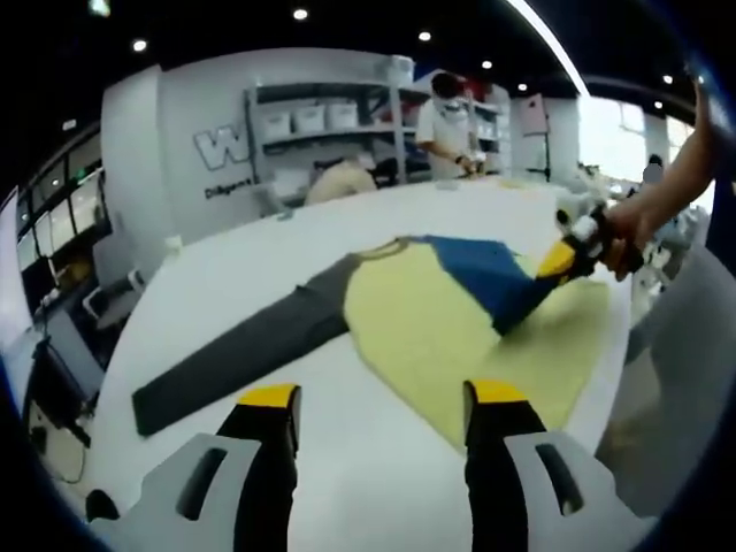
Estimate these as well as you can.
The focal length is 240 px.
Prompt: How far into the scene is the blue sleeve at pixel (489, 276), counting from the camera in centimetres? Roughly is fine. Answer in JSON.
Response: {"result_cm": 33}

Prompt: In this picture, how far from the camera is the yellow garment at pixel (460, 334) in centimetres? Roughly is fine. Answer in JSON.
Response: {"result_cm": 26}

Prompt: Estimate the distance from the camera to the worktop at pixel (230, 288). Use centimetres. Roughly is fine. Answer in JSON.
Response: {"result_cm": 42}

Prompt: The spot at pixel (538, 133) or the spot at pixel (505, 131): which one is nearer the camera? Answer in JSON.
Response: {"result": "spot at pixel (538, 133)"}

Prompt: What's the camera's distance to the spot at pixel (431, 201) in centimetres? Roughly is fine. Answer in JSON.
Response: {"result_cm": 90}

